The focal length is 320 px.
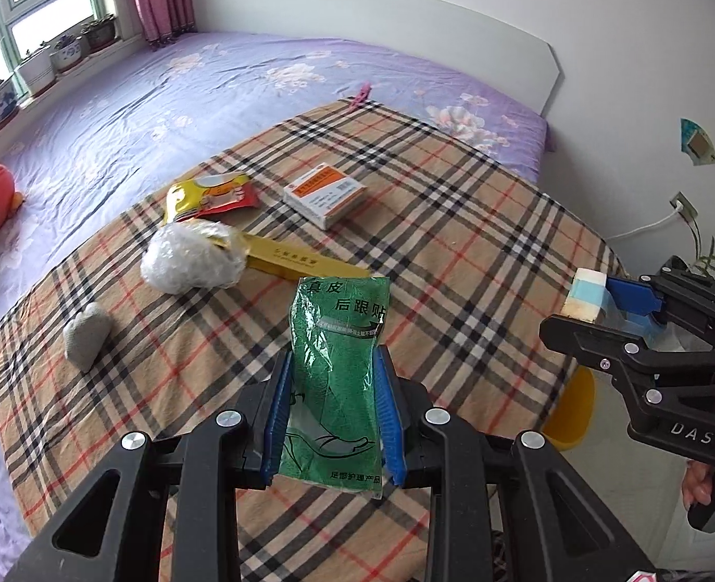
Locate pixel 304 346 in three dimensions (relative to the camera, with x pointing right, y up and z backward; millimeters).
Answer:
(-20, -21, -118)

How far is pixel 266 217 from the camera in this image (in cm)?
24.9

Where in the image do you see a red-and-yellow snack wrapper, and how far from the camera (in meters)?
(213,198), 0.247 meters

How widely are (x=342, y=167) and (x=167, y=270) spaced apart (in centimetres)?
18.4

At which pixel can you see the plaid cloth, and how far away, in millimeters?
[466, 258], 235 millimeters

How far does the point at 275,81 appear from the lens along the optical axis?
0.872 m

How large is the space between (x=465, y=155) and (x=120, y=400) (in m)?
0.382

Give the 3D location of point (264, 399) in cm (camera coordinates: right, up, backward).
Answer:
(-2.7, -3.2, -8.8)

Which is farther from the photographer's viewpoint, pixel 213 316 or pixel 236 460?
pixel 213 316

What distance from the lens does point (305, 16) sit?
0.972 meters

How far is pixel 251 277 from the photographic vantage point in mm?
219

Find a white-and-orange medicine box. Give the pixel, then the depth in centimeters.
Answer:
[325,195], 24.3 centimeters

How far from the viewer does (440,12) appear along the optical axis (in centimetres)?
77.1

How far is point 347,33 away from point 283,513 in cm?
143.1

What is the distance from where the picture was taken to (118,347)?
18.4 centimetres

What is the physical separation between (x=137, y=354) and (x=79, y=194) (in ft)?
2.528

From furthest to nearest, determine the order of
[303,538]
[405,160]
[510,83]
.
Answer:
[510,83]
[405,160]
[303,538]

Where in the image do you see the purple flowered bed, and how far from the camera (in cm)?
(231, 86), 86.5 cm

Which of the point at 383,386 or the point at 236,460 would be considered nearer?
the point at 236,460

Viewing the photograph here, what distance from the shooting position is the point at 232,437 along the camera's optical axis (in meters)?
0.071

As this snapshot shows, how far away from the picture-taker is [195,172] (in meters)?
0.289

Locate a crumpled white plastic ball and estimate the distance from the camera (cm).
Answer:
(192,261), 18.7 cm
